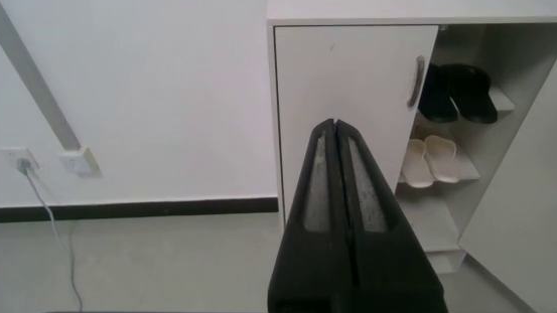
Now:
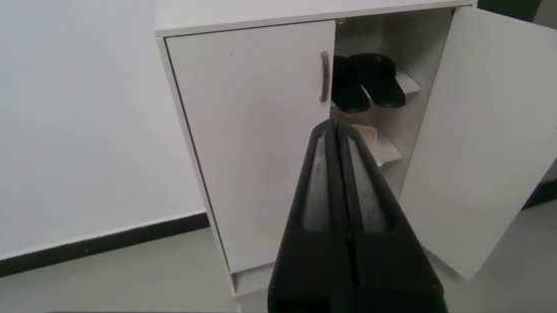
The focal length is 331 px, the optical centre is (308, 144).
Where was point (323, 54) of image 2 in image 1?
[420, 59]
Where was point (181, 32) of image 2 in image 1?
[290, 23]
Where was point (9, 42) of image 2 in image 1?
[140, 21]
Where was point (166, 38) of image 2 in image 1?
[276, 27]
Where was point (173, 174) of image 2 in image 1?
[250, 156]
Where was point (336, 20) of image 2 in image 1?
[440, 26]
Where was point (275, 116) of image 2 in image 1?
[360, 114]
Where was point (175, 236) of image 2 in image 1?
[241, 214]
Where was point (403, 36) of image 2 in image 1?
[504, 50]
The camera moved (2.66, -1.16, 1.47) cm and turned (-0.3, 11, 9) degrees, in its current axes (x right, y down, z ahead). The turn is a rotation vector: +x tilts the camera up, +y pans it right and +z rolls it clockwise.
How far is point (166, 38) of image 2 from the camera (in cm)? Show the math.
In image 1: (276, 27)
Lens distortion: small
Corrected for the turn = (276, 27) rotated by (0.3, -11, -9) degrees = (191, 32)
Disparity in x = 191 - 166 = 25 px
Pixels from centre = 191 - 308 = -117 px
Depth = (focal length × move right - pixels from centre × move ahead) / disparity = (331 × 2.66 - (-117) × 1.47) / 25 = (880.46 - (-171.99)) / 25 = 1052.45 / 25 = 42.1 cm
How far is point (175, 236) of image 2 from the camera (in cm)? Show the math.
In image 1: (241, 214)
Lens distortion: small
Corrected for the turn = (241, 214) rotated by (0.3, -11, -9) degrees = (184, 231)
Disparity in x = 184 - 175 = 9 px, too small to triangulate
Depth by eye ≈ 103.6 cm
